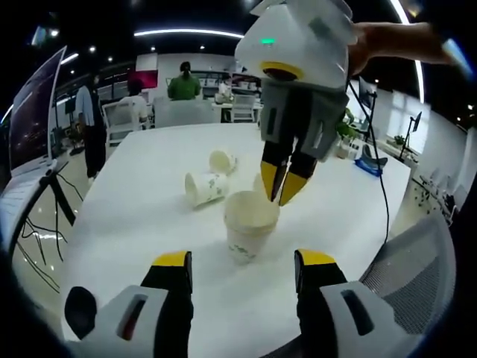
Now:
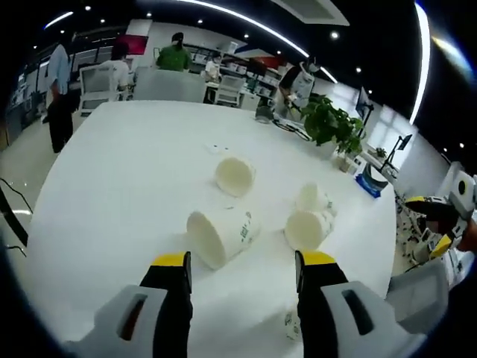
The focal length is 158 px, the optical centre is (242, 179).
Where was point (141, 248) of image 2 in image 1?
[158, 202]
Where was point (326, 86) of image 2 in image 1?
hidden
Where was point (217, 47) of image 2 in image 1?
[224, 69]
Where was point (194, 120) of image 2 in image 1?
[203, 136]
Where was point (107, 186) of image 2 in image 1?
[141, 178]
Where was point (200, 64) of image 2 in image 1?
[213, 87]
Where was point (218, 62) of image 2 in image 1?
[229, 83]
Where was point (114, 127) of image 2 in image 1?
[142, 148]
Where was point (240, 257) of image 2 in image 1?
[217, 206]
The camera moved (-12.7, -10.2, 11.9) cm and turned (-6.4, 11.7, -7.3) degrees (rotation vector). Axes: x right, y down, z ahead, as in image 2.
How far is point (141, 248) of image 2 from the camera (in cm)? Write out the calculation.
Match in image 1: (158, 202)
Lens distortion: too large to triangulate
Estimated depth ≈ 16.7 cm
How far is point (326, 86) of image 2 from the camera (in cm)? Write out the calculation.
Match in image 1: hidden, so can't triangulate
Estimated depth ≈ 481.1 cm
